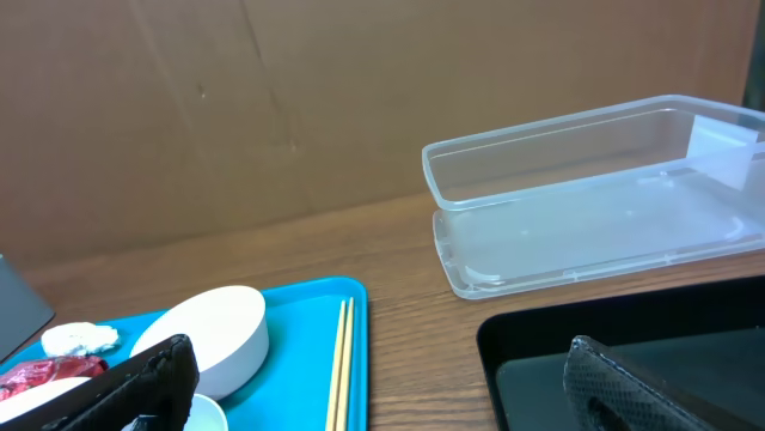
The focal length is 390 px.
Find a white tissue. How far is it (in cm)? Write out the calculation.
Location: (80, 339)
Edges: (41, 340), (118, 337)
Apparent span = sqrt((118 - 41)^2 + (340 - 337)^2) = 77 px
True span: about 8.7 cm
Depth = focal length * true span / apparent span = 390 * 8.7 / 77 = 44.1 cm
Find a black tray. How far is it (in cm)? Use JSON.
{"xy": [686, 329], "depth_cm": 28.8}
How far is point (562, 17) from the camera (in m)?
0.523
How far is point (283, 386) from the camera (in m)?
0.330
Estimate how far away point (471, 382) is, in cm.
29.9
